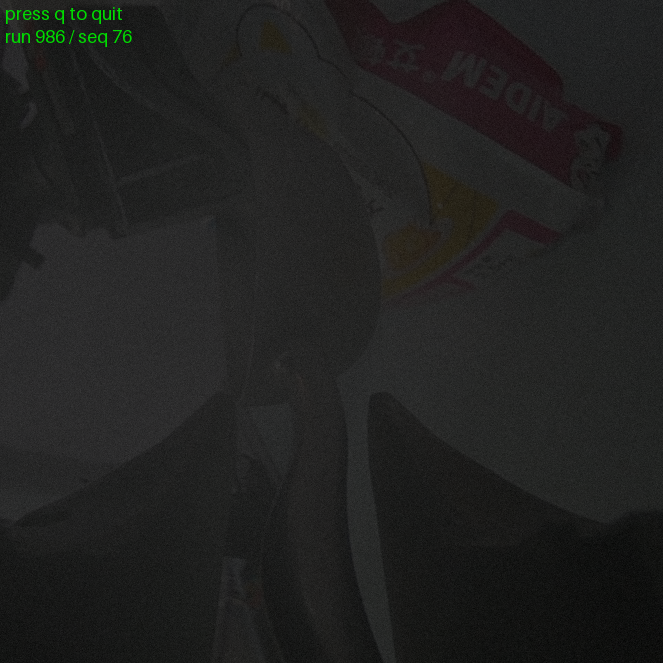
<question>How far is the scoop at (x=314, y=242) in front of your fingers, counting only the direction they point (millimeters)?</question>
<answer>55 mm</answer>
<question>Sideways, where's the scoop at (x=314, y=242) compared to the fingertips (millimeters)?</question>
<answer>4 mm right</answer>
